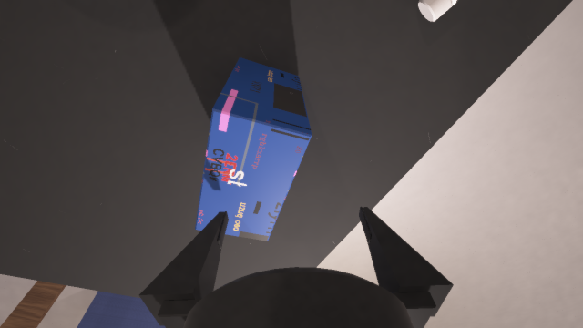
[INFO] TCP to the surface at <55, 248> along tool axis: 0.104 m.
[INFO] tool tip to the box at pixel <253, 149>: 0.043 m.
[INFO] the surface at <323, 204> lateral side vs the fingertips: Right.
